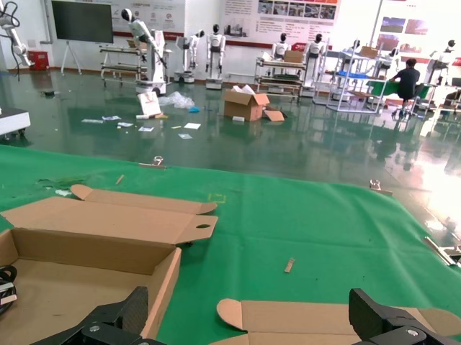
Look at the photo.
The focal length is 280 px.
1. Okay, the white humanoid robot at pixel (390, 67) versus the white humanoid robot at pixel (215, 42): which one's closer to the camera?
That's the white humanoid robot at pixel (390, 67).
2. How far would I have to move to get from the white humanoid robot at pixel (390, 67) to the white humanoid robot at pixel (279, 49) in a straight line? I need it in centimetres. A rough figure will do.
Best guess: 212 centimeters.
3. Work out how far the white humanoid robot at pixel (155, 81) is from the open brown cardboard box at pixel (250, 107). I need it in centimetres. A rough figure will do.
About 213 centimeters apart.
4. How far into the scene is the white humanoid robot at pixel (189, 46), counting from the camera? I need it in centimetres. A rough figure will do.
609 centimeters or so.
